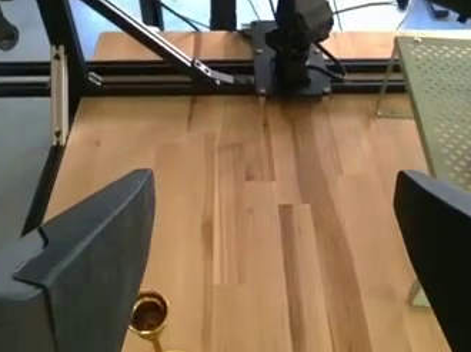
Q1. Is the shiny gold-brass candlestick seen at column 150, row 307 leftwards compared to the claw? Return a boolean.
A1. true

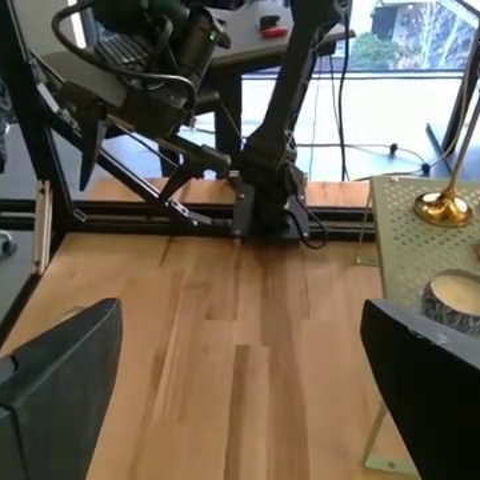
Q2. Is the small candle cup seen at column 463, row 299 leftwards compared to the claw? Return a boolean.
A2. false

